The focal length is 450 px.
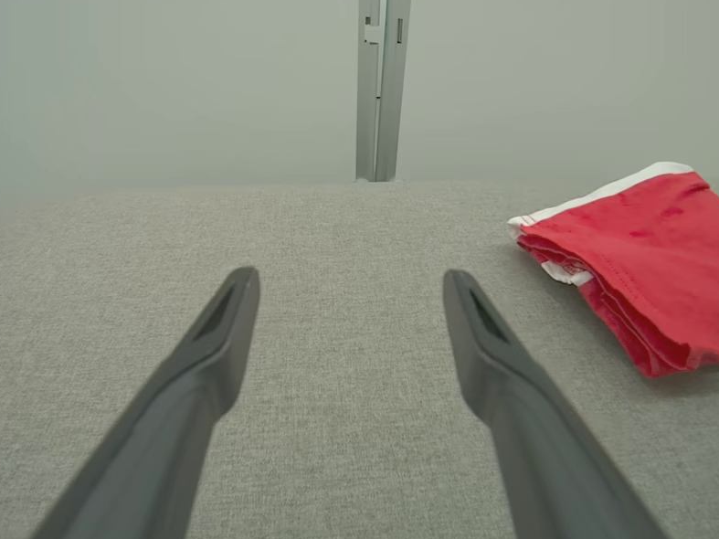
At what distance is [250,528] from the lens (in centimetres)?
18.5

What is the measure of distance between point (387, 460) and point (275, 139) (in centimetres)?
65.2

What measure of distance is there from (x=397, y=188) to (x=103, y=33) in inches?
20.79

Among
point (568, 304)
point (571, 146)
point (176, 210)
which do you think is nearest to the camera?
point (568, 304)

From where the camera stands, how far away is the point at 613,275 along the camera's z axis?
257 millimetres

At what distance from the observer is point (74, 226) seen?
388 millimetres

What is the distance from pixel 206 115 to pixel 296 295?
545mm

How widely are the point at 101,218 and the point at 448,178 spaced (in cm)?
61.2

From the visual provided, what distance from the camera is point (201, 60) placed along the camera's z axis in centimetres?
67.4

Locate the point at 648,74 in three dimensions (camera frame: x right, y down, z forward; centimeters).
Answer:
(50.6, -34.3, 78.3)

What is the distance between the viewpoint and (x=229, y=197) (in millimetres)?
443

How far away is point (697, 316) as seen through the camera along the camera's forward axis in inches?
9.41

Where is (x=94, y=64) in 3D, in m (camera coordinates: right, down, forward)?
(-0.410, -0.319, 0.653)

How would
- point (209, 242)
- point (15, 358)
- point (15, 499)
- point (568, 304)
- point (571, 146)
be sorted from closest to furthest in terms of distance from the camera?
point (15, 499) < point (15, 358) < point (568, 304) < point (209, 242) < point (571, 146)

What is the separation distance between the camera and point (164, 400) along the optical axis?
0.222 ft

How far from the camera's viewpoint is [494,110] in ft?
2.567

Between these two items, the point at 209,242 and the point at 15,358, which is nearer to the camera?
the point at 15,358

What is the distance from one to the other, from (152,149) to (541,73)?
67.6 centimetres

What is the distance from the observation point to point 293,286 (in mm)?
309

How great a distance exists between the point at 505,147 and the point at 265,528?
2.572ft

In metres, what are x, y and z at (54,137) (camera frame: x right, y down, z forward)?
(-0.509, -0.221, 0.703)

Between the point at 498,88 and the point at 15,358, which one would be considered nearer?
the point at 15,358

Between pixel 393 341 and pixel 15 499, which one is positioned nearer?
pixel 15 499
